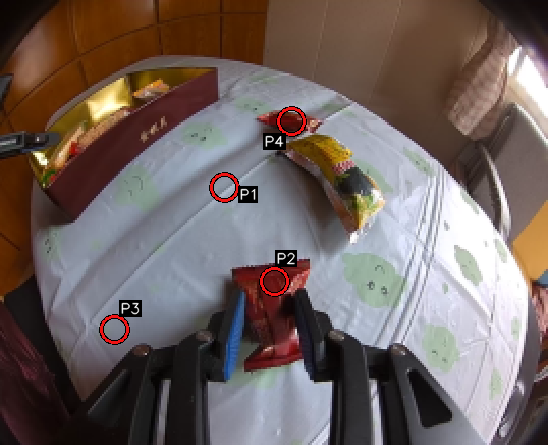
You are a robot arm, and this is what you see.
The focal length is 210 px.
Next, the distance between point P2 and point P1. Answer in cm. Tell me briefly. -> Straight-line distance, point P2 to point P1: 9.9 cm.
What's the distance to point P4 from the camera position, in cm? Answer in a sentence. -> The distance between the lens and point P4 is 22.1 cm.
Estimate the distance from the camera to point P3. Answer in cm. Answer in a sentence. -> The camera sees point P3 at a depth of 11.2 cm.
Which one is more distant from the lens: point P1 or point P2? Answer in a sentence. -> Of point P1 and point P2, the one with the larger depth is point P1.
